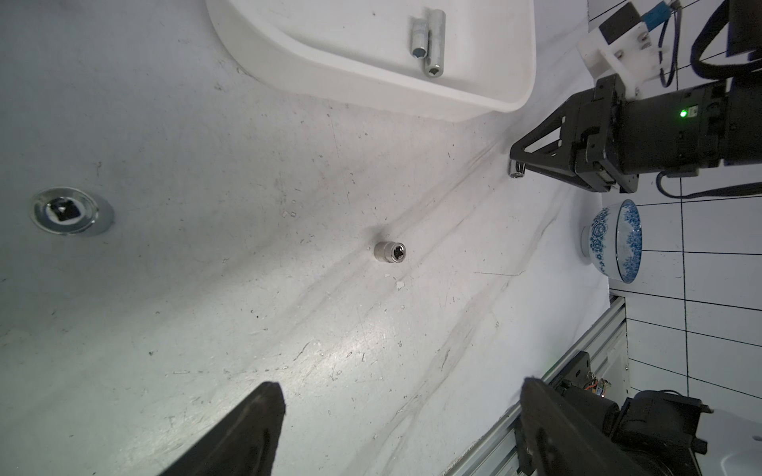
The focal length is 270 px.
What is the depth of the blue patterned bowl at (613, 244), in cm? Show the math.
True size ≈ 10.2 cm
Edges: (611, 205), (611, 278)
Size in pixels = 278 - 205 = 73 px
Depth = focal length × true size / size in pixels = 270 × 10.2 / 73 = 37.7 cm
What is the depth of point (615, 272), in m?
0.390
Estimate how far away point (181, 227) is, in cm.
14.6
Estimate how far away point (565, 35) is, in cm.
40.2
